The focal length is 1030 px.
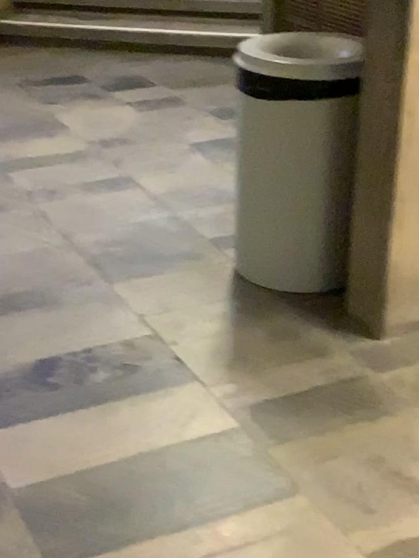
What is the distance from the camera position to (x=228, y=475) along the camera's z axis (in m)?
2.41

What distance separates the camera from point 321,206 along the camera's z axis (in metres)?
3.14

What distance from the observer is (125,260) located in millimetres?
3513

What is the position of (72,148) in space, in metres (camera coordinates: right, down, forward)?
(-0.61, -0.58, 4.63)

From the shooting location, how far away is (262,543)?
2.18 m

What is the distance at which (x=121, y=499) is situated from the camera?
91.3 inches

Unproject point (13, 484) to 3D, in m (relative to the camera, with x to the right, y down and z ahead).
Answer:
(-0.45, 0.47, 2.36)

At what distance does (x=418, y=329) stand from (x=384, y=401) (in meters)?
0.39

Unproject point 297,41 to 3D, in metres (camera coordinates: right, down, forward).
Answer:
(0.29, -0.78, 3.40)

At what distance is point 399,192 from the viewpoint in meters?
2.81

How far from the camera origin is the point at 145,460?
8.06 ft

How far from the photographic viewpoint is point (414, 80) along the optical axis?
8.84 feet

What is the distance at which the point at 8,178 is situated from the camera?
428cm
